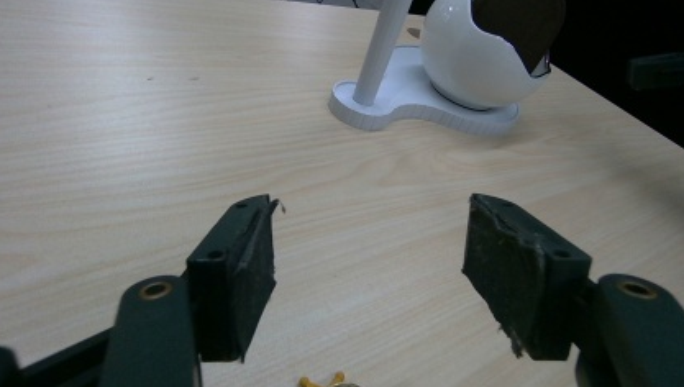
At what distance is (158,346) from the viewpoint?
2.06 inches

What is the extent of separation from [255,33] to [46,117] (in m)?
0.228

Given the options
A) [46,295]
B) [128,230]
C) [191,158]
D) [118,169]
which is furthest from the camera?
[191,158]

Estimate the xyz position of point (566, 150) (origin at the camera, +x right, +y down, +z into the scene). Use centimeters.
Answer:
(25.6, -5.0, 40.2)

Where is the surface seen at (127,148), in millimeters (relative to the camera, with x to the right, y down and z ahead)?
(-135, -28, 222)

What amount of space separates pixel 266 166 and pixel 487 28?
0.739 feet

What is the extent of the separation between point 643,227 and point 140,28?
1.672ft

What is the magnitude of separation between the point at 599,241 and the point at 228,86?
339mm

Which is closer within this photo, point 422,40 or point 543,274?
point 543,274

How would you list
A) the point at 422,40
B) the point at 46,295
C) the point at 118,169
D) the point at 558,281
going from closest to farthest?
the point at 558,281 < the point at 46,295 < the point at 118,169 < the point at 422,40

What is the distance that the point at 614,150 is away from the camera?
444 mm

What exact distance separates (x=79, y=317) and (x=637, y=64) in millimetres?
470

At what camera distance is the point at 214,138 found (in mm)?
251

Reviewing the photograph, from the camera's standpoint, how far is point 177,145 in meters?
0.237

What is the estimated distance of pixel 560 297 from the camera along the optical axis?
0.069 metres

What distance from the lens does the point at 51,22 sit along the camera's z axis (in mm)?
298

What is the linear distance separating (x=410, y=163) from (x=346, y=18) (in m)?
0.308

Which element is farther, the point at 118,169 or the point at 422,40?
the point at 422,40

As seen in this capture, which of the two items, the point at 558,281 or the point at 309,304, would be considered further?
the point at 309,304

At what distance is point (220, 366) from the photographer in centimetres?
15.2

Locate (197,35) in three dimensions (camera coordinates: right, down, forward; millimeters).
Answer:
(-143, -157, 350)

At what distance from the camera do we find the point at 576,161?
390 mm

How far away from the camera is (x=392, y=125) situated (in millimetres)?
330
